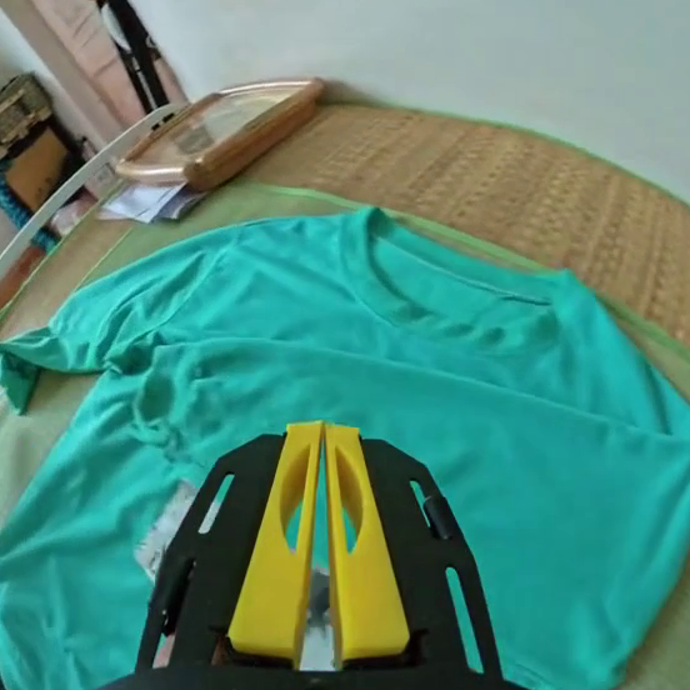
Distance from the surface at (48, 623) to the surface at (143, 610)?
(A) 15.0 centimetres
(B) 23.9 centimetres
A
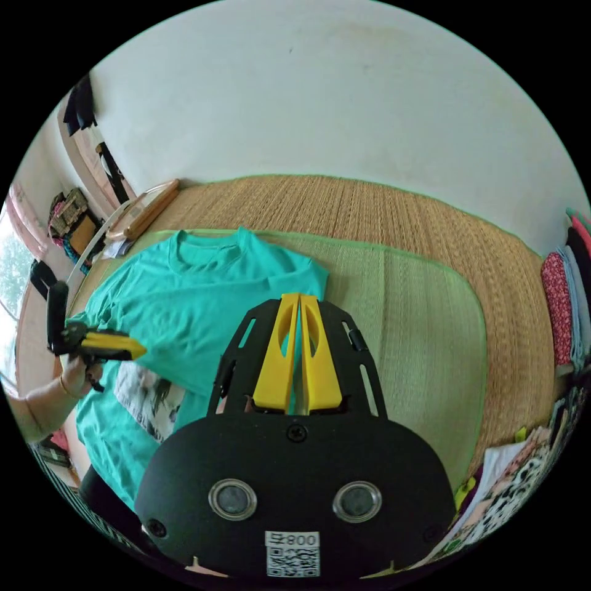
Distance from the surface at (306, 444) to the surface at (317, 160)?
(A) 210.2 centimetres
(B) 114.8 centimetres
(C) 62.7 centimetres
C
